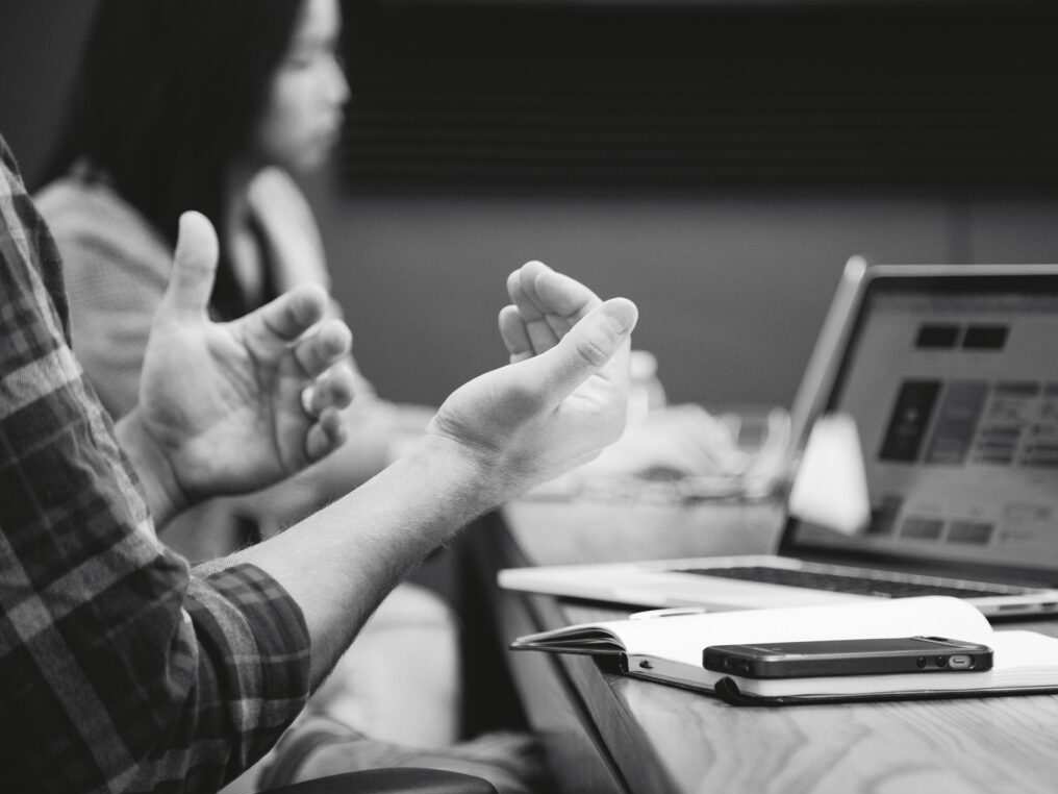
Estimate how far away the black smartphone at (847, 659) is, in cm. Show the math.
Opposite edges: (701, 663), (993, 654)
Physical size across the view: about 12.5 cm
Size in pixels = sqrt((993 - 701)^2 + (663 - 654)^2) = 292 px
Focal length: about 2660 px
Depth = focal length * physical size / size in pixels = 2660 * 12.5 / 292 = 113.9 cm
